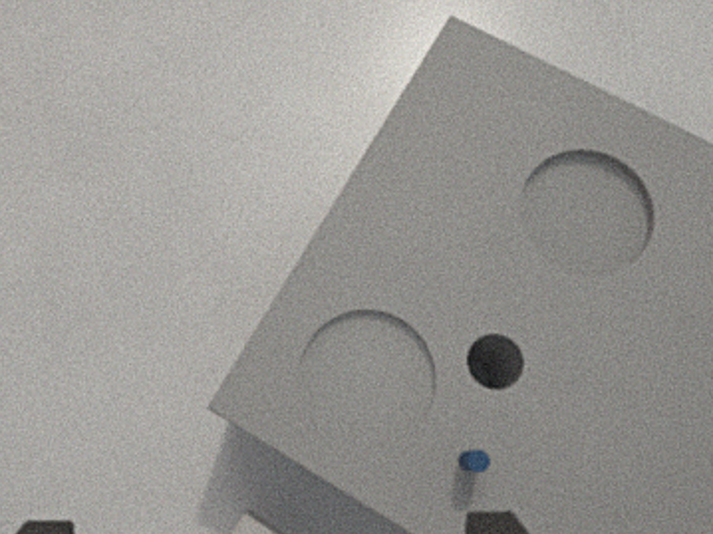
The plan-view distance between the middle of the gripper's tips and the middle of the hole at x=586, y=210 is 5in.
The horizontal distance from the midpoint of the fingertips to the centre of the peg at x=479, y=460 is 2in.
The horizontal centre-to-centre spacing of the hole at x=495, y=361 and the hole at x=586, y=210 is 2in.
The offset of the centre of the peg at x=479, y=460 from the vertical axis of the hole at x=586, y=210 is 3in.
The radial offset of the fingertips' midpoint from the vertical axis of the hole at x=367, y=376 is 2in.
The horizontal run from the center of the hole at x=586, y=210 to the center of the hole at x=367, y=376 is 4in.
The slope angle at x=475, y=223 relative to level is 0°.
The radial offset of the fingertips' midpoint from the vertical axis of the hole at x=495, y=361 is 3in.
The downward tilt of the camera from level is 75°.
